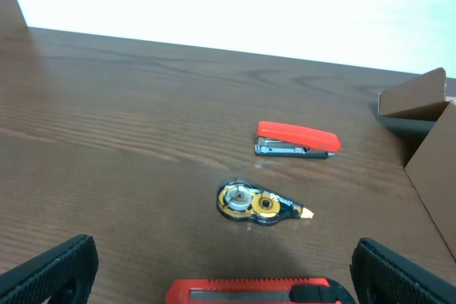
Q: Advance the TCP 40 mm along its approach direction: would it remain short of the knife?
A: Yes
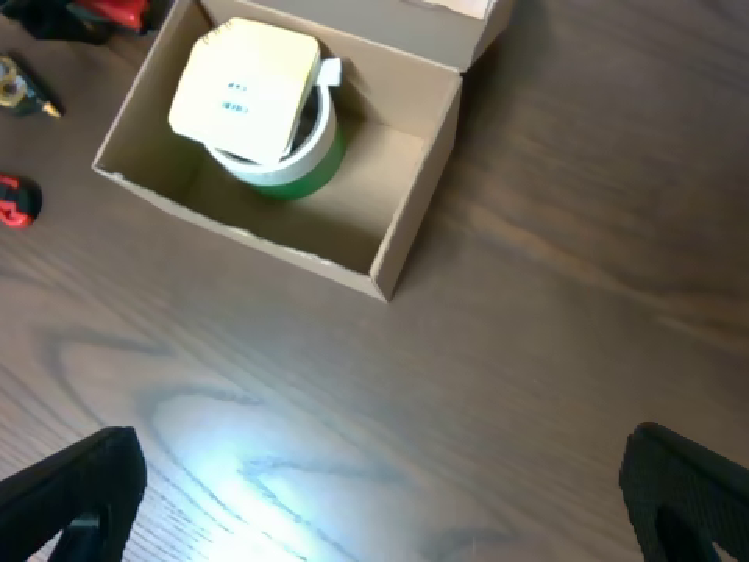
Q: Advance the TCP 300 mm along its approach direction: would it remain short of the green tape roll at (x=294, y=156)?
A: No
